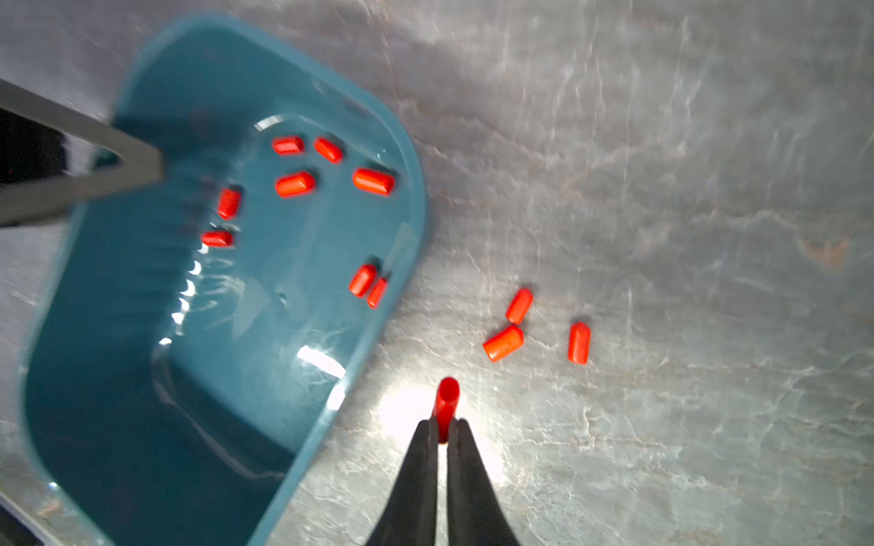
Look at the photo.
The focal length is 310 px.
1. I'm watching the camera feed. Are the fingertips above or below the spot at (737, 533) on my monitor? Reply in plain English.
The fingertips appear above the spot at (737, 533) in the photo.
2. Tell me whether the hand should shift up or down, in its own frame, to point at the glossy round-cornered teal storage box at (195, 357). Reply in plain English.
Move down.
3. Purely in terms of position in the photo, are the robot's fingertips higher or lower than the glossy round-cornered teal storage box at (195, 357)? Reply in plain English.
In the photo, the robot's fingertips appear lower than the glossy round-cornered teal storage box at (195, 357).
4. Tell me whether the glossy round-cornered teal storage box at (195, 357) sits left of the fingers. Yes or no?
Yes.
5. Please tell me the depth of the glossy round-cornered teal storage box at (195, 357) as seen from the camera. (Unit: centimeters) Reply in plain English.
Roughly 21.7cm from the viewpoint.
